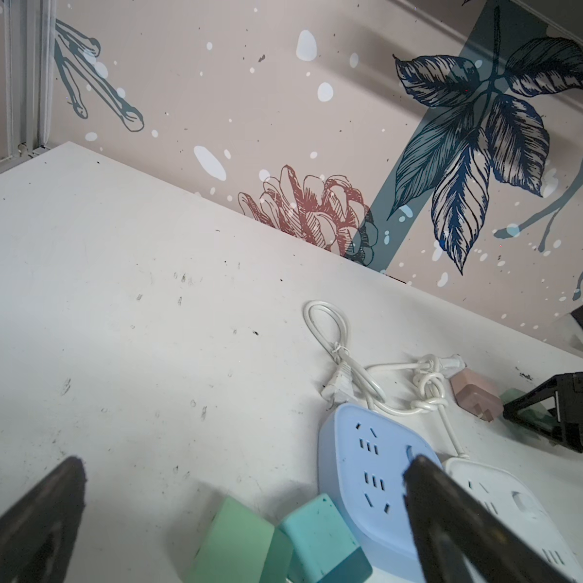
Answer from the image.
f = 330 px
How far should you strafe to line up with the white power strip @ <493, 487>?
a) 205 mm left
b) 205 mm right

b

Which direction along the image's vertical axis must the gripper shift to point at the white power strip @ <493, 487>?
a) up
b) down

b

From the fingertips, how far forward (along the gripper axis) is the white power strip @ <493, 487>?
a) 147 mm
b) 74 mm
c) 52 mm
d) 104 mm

d

